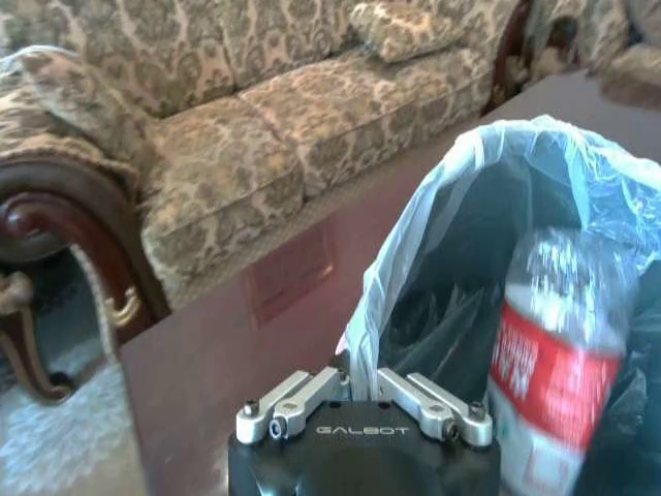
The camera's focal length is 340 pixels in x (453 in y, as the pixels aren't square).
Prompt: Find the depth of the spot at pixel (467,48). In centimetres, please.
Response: 165.1 cm

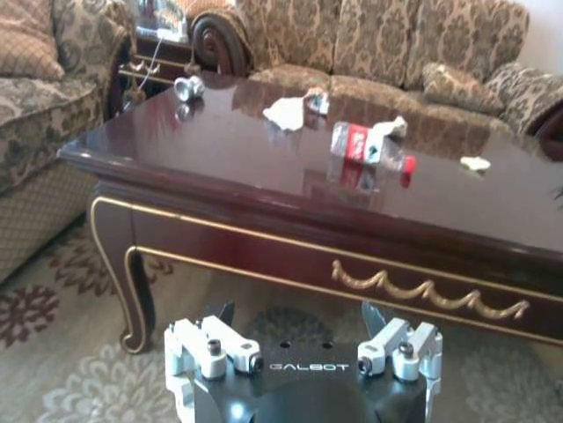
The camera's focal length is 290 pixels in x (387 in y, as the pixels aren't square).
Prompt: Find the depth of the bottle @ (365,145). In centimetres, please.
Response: 73.2 cm

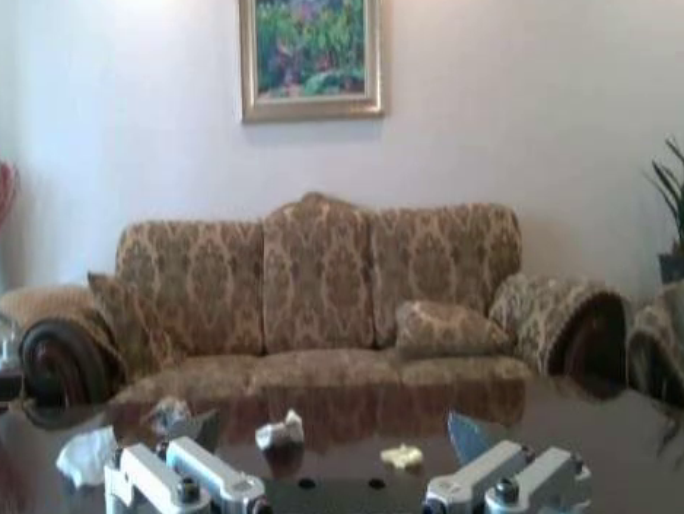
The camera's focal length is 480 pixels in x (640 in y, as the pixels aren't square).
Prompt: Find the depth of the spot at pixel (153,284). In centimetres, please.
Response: 225.9 cm

